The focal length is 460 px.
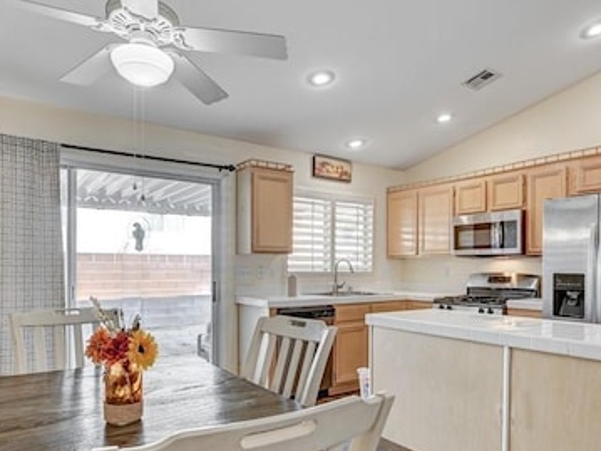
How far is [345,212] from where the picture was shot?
16.7 feet

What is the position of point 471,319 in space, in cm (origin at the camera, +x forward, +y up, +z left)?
(223, -47, -86)

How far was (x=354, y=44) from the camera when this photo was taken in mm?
3140

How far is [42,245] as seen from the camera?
3.25m

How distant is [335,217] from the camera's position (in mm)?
4997

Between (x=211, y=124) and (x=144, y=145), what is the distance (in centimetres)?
56

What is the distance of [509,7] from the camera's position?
2.96 metres

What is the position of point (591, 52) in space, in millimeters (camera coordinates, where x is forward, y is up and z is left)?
(3616, 1337, -2288)

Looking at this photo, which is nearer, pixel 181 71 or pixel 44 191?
pixel 181 71

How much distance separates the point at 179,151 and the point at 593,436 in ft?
11.4

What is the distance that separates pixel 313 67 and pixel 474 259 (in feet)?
8.45

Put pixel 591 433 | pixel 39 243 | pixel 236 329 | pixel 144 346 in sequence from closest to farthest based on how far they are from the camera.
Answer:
pixel 144 346 → pixel 591 433 → pixel 39 243 → pixel 236 329

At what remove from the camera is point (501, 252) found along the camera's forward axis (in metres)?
4.05

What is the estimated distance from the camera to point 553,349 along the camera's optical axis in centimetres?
169

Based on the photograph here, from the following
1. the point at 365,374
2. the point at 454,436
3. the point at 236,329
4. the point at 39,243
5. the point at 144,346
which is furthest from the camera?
the point at 236,329

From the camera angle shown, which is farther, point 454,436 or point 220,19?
point 220,19

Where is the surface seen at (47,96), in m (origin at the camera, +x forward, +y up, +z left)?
(3.36, 0.87, 1.72)

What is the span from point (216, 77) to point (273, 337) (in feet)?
6.63

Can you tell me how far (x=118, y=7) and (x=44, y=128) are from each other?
1.96 meters

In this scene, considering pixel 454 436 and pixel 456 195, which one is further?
pixel 456 195

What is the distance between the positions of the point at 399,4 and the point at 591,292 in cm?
230

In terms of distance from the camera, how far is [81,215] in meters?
3.57

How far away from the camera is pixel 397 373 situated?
2.35 m
